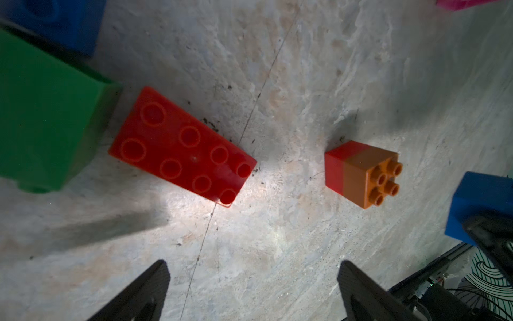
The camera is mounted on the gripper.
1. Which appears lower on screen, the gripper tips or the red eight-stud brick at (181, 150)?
In the frame, the gripper tips appear lower than the red eight-stud brick at (181, 150).
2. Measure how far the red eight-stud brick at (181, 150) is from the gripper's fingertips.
0.07 metres, roughly.
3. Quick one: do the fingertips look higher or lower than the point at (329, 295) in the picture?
The fingertips are higher in the picture.
